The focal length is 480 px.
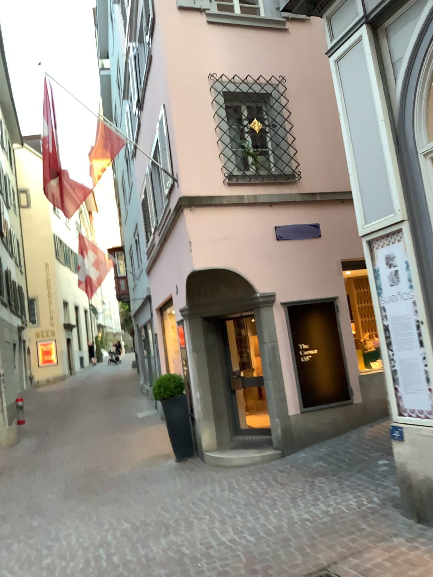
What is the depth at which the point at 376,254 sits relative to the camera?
161 inches

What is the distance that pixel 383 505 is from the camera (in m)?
4.14

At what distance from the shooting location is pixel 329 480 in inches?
194

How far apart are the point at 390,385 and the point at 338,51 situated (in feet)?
9.73

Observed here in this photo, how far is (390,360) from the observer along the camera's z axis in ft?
13.1

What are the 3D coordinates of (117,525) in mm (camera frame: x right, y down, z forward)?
(-937, 2318, 4617)

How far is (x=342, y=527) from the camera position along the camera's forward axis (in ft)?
12.6

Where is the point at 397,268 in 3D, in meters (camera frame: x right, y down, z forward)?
(1.47, -0.11, 3.92)

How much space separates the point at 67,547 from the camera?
4.32 m

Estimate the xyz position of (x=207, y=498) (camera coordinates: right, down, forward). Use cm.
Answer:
(-8, 222, 497)

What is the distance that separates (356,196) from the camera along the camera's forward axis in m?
4.19

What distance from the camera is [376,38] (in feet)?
13.1

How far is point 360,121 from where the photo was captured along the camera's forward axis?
4133 mm

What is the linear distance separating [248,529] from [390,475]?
1612 millimetres
